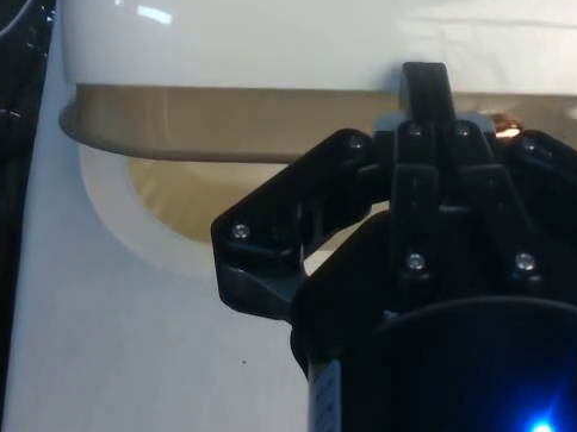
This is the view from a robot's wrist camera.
distance camera the spot at (268, 324)
Roughly is fine. 576mm.
Can you tell me which is farther away, the spot at (225, 421) or the spot at (197, 246)? The spot at (225, 421).
Camera distance of the spot at (202, 226)? Roughly is fine. 443mm.
Looking at this photo, what's the depth of the spot at (320, 54)? Roughly is fine. 257mm.
The spot at (268, 324) and the spot at (225, 421): distance? Roughly is fine. 91mm.
Please tell me the depth of the spot at (18, 407) as seen from the camera. Roughly is fine. 597mm.
Determine whether the spot at (109, 262) is located at a distance greater than 1000mm from the camera. (yes/no) No.
If I drew a straight line from the spot at (202, 226) to the spot at (320, 54), how long would it be? Roughly is fine. 207mm.
